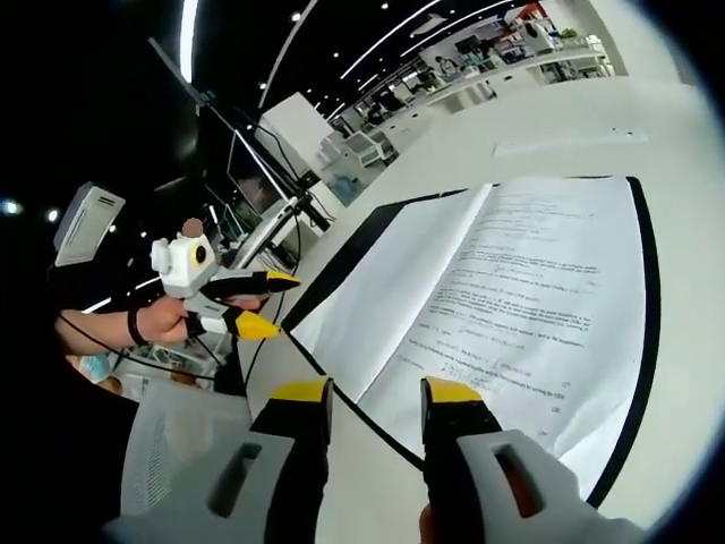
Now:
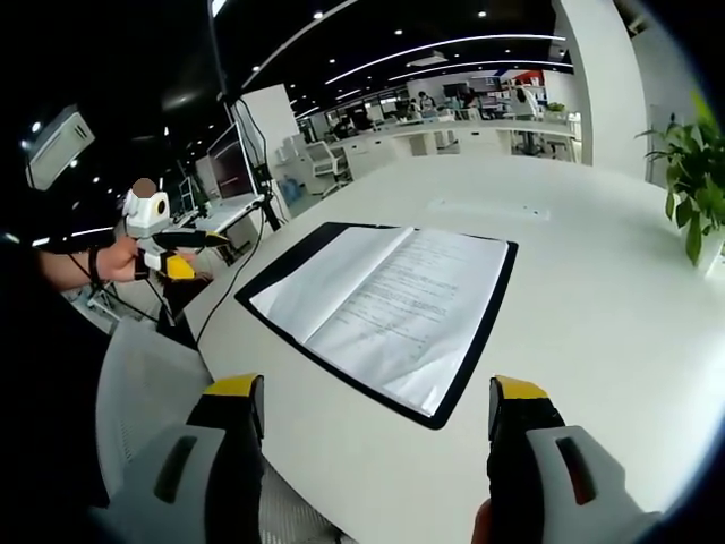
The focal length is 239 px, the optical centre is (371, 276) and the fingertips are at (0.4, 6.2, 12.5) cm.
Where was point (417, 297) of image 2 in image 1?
[535, 300]
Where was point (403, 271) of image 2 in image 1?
[500, 254]
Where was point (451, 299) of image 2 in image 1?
[592, 294]
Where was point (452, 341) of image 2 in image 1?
[613, 387]
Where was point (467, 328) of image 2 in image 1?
[629, 352]
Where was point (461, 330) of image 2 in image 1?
[623, 359]
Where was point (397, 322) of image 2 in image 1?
[509, 358]
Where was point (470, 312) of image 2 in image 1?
[627, 316]
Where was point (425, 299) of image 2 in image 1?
[549, 303]
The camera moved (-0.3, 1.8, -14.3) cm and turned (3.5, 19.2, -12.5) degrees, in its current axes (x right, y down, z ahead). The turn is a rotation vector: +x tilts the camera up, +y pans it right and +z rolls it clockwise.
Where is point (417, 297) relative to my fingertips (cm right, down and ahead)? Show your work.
In image 1: (535, 300)
Lens distortion: too large to triangulate
Depth by eye ≈ 31.1 cm
Right of the camera = (x − centre x) × depth / focal length = (417 − 371) × 31.1 / 239 = 6.0 cm
Down from the camera = (y − centre y) × depth / focal length = (297 − 276) × 31.1 / 239 = 2.7 cm
Offset = (right, down, depth) − fingertips = (6.0, 2.7, 31.1) − (0.4, 6.2, 12.5) = (5.6, -3.5, 18.6) cm
Between the fingers? no
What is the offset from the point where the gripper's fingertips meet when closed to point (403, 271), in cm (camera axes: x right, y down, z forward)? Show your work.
In image 1: (500, 254)
Lens distortion: significant, but it mostly cancels in the depth
Without the rotation = (500, 254) rotated by (-3.5, -19.2, 12.5) degrees = (410, 287)
Parallax in y = 287 − 271 = 16 px
Pixels from centre = 287 − 276 = 11 px
Depth = (focal length × move down − pixels from centre × move ahead) / parallax = (239 × 1.8 − 11 × (-14.3)) / 16 = (430.2 − (-157.3)) / 16 = 587.5 / 16 = 36.7 cm
Right of the camera = (x − centre x) × depth / focal length = (403 − 371) × 36.7 / 239 = 4.9 cm
Down from the camera = (y − centre y) × depth / focal length = (271 − 276) × 36.7 / 239 = -0.8 cm
Offset = (right, down, depth) − fingertips = (4.9, -0.8, 36.7) − (0.4, 6.2, 12.5) = (4.5, -7.0, 24.2) cm
Between the fingers? no
